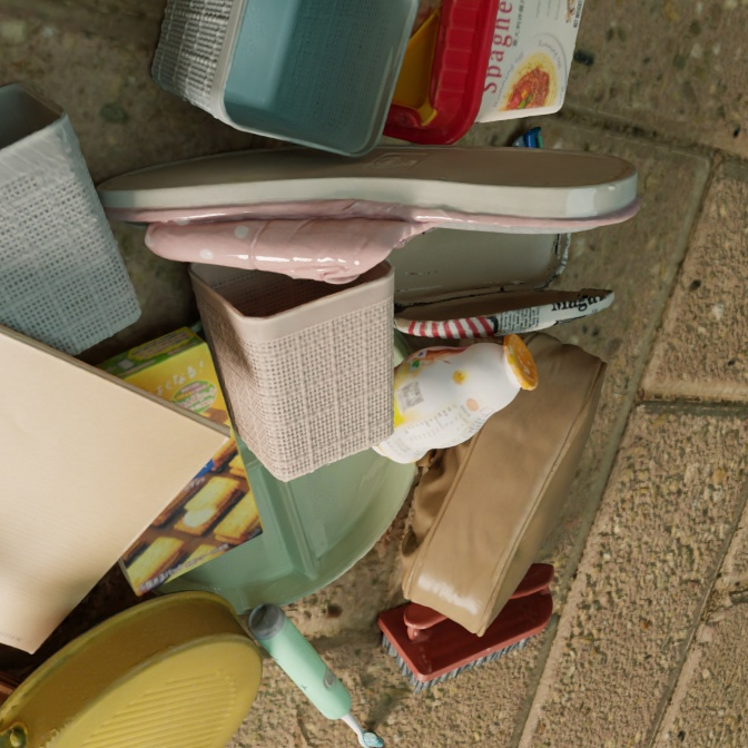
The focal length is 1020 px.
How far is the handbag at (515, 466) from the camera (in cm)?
70.7
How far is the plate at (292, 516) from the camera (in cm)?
66.1
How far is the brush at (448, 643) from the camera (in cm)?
78.8
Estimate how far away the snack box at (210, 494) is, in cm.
59.1
